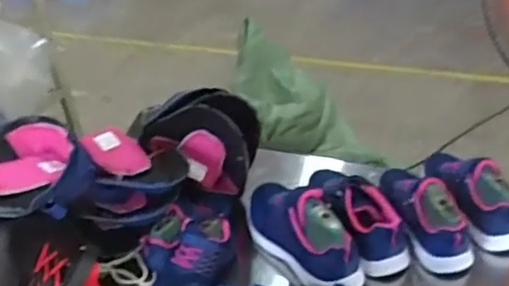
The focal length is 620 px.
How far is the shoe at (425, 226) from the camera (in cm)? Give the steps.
Edges: (406, 170), (458, 274)
True size across the view ~ 16.5 cm
Apparent size = sqrt((458 - 406)**2 + (274 - 170)**2) = 116 px
Depth = focal length * true size / apparent size = 620 * 16.5 / 116 = 88.2 cm
